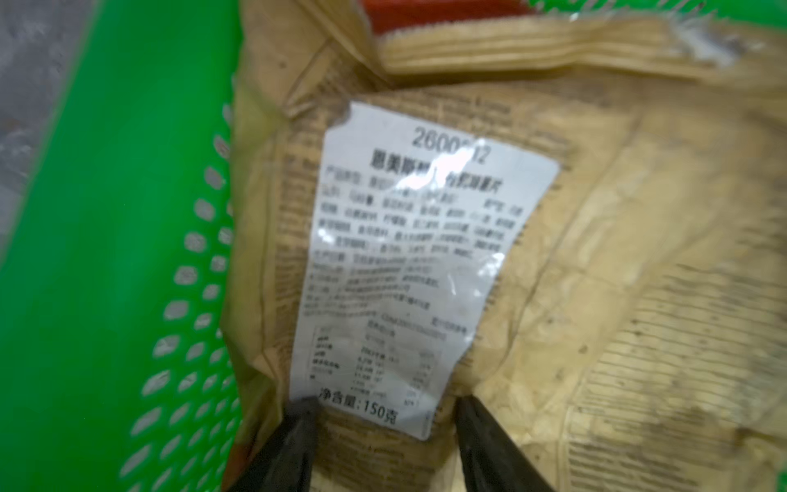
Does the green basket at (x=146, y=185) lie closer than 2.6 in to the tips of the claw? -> Nope
